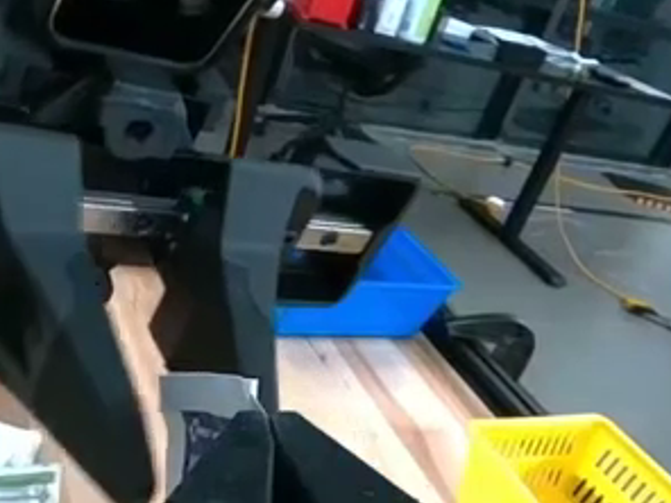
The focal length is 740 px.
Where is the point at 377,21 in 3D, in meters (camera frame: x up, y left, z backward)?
(0.689, -0.111, -2.333)

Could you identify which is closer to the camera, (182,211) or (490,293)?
(182,211)

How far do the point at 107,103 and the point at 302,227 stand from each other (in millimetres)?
59

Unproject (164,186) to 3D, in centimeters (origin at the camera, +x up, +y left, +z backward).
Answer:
(1.7, 4.5, -18.9)

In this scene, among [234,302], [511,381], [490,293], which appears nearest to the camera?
[234,302]

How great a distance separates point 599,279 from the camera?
328.6cm

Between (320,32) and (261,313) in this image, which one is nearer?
(261,313)

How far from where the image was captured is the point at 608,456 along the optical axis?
1.555 feet

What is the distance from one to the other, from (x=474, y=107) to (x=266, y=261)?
469.8 cm

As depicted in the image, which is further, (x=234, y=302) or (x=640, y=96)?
(x=640, y=96)

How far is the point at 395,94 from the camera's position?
14.728ft

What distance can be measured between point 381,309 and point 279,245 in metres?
0.394

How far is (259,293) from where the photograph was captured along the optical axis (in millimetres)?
168

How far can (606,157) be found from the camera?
16.336 ft

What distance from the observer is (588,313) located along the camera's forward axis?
9.737 ft

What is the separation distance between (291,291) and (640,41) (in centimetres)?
498.3

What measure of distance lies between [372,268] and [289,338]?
0.139 metres

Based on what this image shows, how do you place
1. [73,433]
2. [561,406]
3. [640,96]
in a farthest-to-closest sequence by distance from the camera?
[640,96]
[561,406]
[73,433]

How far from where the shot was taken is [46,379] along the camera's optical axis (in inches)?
5.36

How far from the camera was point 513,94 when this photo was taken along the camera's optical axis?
4.731m

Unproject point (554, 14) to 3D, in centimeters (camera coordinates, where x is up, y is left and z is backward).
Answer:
(120.6, -108.8, -413.4)

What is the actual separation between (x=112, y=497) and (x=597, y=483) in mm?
414

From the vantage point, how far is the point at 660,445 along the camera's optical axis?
2.286m
